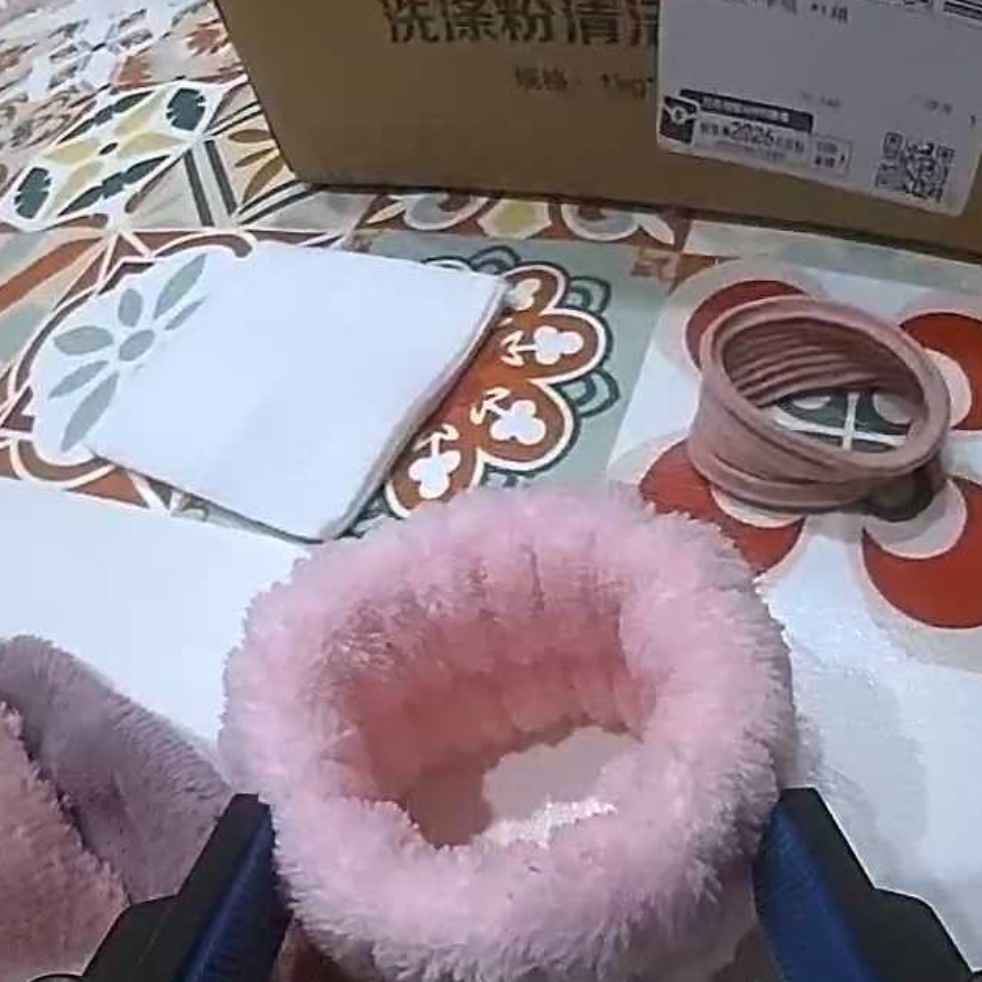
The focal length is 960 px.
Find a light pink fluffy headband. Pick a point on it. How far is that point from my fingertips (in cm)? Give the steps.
Where the fingertips would meet: pixel (528, 820), depth ≈ 12.9 cm
Light pink fluffy headband: pixel (468, 633), depth ≈ 12.9 cm
Forward = object depth − fingertip depth = 12.9 − 12.9 = 0.0 cm
Right of the fingertips ≈ -0.8 cm
Down from the fingertips ≈ -2.6 cm
Total distance = √(forward² + right² + down²) = √(0.0² + (-0.8)² + (-2.6)²) = 2.7 cm
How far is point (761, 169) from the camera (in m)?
0.206
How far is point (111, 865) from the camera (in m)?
0.145
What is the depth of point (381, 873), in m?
0.102
